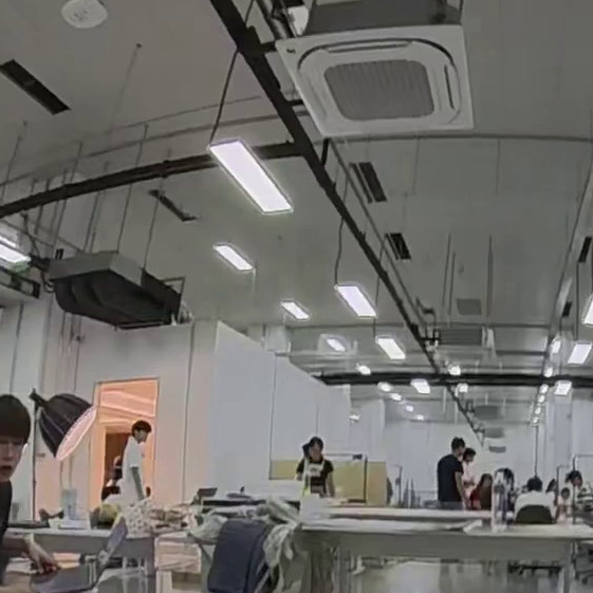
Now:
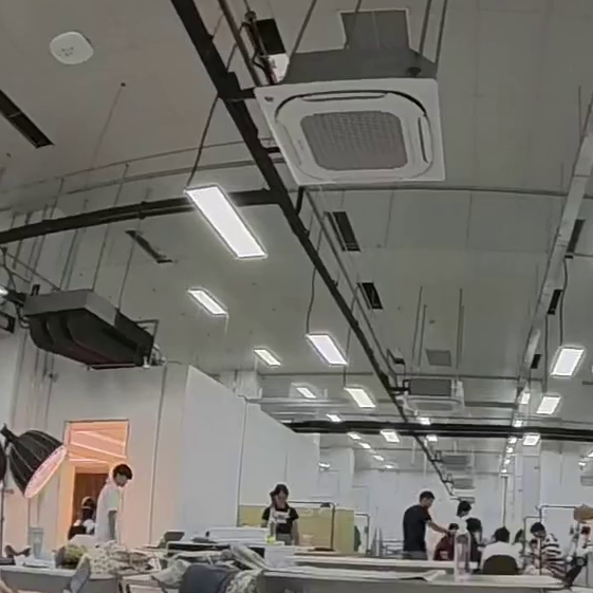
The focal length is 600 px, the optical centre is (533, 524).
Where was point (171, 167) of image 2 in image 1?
[192, 125]
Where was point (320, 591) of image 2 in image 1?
[355, 543]
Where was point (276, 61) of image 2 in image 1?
[295, 14]
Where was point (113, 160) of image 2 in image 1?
[132, 121]
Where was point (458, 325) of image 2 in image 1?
[487, 273]
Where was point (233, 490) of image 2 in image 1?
[264, 444]
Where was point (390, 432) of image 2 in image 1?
[421, 383]
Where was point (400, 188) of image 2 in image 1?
[426, 137]
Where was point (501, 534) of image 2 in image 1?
[534, 483]
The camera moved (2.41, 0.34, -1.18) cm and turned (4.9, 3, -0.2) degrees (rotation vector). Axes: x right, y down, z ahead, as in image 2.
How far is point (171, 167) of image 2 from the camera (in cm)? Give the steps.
In image 1: (192, 125)
Lens distortion: too large to triangulate
Depth ~ 496.0 cm
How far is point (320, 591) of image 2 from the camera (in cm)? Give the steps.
In image 1: (355, 543)
Lens distortion: too large to triangulate
Depth ~ 231.0 cm
